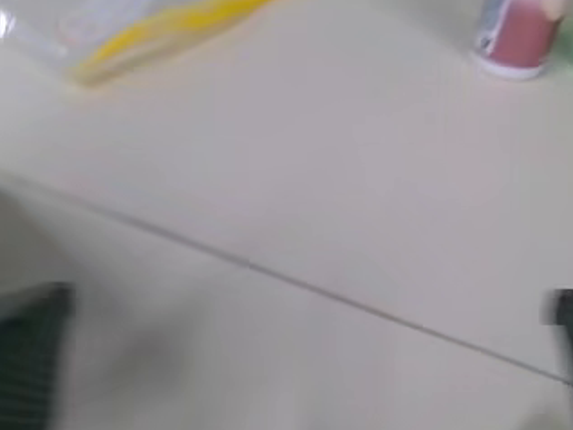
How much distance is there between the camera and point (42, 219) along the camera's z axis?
25.0 cm

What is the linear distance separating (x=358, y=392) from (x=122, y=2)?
247mm

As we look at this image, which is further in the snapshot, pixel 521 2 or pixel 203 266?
pixel 521 2

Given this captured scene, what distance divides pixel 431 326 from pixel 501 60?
18.4 centimetres

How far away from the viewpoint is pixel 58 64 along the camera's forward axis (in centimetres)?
32.4

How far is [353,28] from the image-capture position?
393mm

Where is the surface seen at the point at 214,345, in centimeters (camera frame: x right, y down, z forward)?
(-2.2, 4.0, 21.6)

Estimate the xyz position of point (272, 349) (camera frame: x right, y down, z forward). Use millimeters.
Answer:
(-5, 41, 218)

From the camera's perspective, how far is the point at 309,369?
21.4cm

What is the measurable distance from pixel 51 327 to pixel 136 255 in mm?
153

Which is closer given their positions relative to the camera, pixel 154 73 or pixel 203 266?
pixel 203 266

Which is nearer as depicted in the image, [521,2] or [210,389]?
[210,389]

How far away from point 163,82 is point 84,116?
0.044 meters

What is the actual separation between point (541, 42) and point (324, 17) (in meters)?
0.112

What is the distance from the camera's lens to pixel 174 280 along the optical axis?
0.235 m

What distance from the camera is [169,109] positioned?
313 mm

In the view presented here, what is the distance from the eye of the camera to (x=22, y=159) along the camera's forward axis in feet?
0.899

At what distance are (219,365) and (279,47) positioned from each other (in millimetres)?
203

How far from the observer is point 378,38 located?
1.272 ft

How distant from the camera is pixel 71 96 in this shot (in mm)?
310

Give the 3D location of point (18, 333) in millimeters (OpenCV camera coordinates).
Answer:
(-30, 13, 78)
